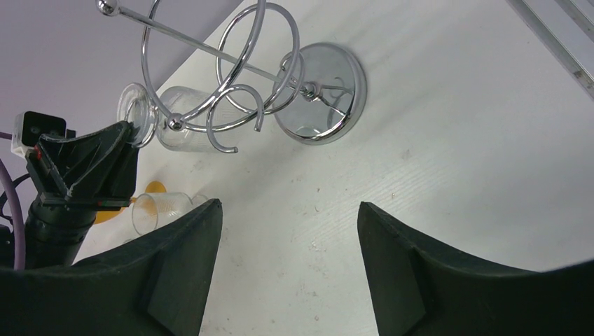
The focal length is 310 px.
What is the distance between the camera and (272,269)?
1.570ft

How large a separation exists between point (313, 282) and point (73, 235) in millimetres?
304

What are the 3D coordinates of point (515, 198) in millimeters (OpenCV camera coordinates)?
(239, 34, 327)

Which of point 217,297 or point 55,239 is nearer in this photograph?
point 55,239

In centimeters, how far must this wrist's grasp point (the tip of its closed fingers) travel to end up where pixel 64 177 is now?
25.0

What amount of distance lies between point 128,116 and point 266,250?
11.45 inches

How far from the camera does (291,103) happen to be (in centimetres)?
46.1

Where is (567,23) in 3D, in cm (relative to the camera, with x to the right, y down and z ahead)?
(28.6, -15.1, 31.6)

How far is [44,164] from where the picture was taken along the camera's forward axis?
29.7 centimetres

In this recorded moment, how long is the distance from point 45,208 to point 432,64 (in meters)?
0.46

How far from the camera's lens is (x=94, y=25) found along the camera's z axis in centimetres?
46.9

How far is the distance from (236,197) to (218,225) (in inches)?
15.21

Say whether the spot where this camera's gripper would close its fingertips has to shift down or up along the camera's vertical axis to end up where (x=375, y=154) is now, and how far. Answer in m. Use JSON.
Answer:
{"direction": "up", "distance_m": 0.036}

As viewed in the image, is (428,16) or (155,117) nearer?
(155,117)

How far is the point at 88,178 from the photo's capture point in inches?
11.00

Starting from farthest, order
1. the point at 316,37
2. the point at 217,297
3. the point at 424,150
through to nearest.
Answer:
the point at 217,297
the point at 316,37
the point at 424,150

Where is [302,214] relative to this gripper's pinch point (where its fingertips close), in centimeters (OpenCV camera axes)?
(1.4, 5.2, 30.8)

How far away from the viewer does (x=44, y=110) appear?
576 mm

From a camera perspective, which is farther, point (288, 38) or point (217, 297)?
point (217, 297)

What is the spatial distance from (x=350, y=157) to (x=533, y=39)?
241 millimetres

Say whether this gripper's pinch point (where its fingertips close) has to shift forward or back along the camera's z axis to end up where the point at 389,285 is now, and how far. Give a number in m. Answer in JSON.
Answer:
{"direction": "back", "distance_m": 0.049}

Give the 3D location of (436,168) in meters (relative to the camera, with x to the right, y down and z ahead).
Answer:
(0.172, 0.001, 0.368)

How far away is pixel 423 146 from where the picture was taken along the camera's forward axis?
37.6cm

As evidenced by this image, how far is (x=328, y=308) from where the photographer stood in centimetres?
42.8

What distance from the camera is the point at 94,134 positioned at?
295 mm

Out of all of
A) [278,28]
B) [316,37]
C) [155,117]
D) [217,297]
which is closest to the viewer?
[155,117]

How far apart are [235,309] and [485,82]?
1.617 ft
